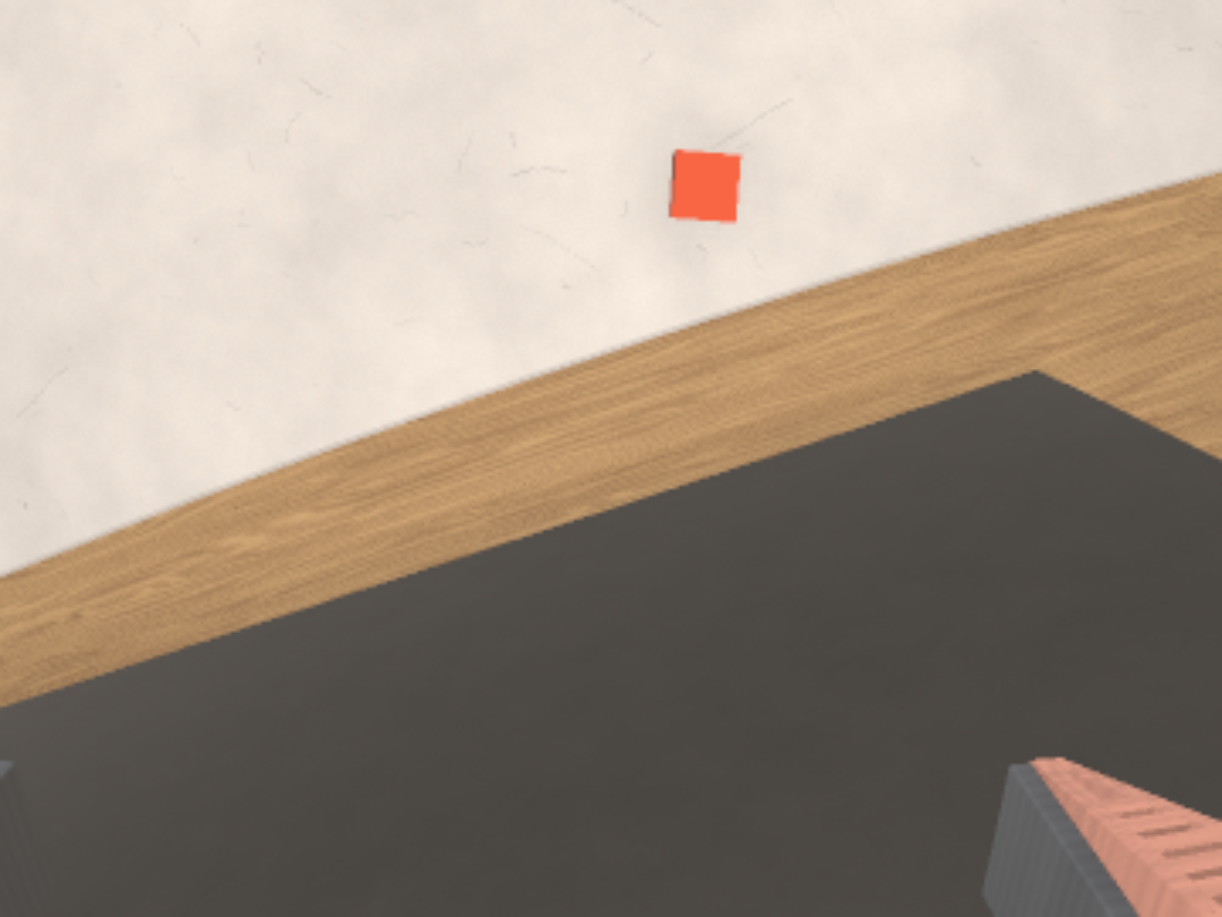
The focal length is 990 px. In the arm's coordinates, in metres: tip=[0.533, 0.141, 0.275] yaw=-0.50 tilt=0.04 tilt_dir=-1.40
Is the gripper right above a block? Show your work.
Block: pixel (704, 185)
Going straight down, the gripper lands at: (547, 356)
Offset right in the picture ~ 0.050 m
Offset up in the picture ~ 0.056 m
Picture right, in the arm's axes = (cos(yaw), sin(yaw)) = (cos(-0.50), sin(-0.50)) = (0.878, -0.479)
Picture up, in the arm's axes = (-sin(yaw), cos(yaw)) = (0.479, 0.878)
Move = offset right * picture right + offset up * picture up = 0.050 * (0.878, -0.479) + 0.056 * (0.479, 0.878) = (0.071, 0.025) m
New position = tip + move = (0.533, 0.141) + (0.071, 0.025) = (0.604, 0.166) m
Length of the move = sqrt(0.071**2 + 0.025**2) = 0.075 m
Lined up (within 0.02 m)? 0.075 >= 0.02, so no
